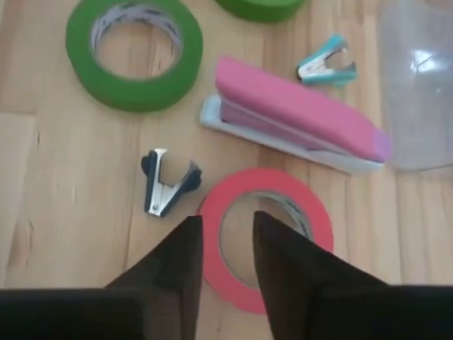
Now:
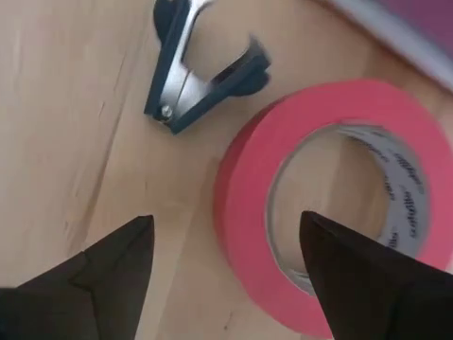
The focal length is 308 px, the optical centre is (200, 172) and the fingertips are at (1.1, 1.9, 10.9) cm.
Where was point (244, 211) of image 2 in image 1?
[206, 250]
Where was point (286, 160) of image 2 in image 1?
[222, 218]
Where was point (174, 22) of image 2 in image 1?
[151, 164]
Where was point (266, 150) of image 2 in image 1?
[209, 215]
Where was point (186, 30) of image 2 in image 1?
[158, 166]
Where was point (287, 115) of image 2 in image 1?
[217, 195]
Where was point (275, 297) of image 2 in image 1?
[236, 295]
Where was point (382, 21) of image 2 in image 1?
[258, 136]
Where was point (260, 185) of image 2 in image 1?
[211, 234]
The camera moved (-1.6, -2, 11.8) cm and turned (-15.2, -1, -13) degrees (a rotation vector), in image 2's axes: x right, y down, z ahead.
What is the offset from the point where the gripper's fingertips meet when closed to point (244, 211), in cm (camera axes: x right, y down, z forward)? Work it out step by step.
Same point in image 1: (206, 250)
Lens distortion: small
With the camera's turn undone = (206, 250) rotated by (15.2, 1, 13) degrees = (203, 167)
Parallax in y = 167 - 211 = -44 px
Pixels from centre = 167 - 172 = -5 px
Depth = (focal length * move down - pixels from centre * move ahead) / parallax = (308 * (-2) - (-5) * 11.8) / (-44) = (-616 - (-59)) / (-44) = -557 / (-44) = 12.7 cm
Right of the camera = (x - centre x) * depth / focal length = (244 - 200) * 12.7 / 308 = 1.8 cm
Down from the camera = (y - centre y) * depth / focal length = (211 - 172) * 12.7 / 308 = 1.6 cm
From the fingertips = (right, down, depth) - fingertips = (1.8, 1.6, 12.7) - (1.1, 1.9, 10.9) = (0.7, -0.3, 1.8) cm
Between the fingers? no
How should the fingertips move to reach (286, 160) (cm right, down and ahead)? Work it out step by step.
Same point in image 1: (222, 218)
Lens distortion: small
With the camera's turn undone = (222, 218) rotated by (15.2, 1, 13) degrees = (226, 141)
Parallax in x = 226 - 286 = -60 px
Pixels from centre = 226 - 200 = 26 px
Depth = (focal length * move right - pixels from centre * move ahead) / parallax = (308 * (-1.6) - 26 * 11.8) / (-60) = (-492.8 - 306.8) / (-60) = -799.6 / (-60) = 13.3 cm
Right of the camera = (x - centre x) * depth / focal length = (286 - 200) * 13.3 / 308 = 3.7 cm
Down from the camera = (y - centre y) * depth / focal length = (160 - 172) * 13.3 / 308 = -0.5 cm
From the fingertips = (right, down, depth) - fingertips = (3.7, -0.5, 13.3) - (1.1, 1.9, 10.9) = (2.6, -2.4, 2.4) cm
Between the fingers? no
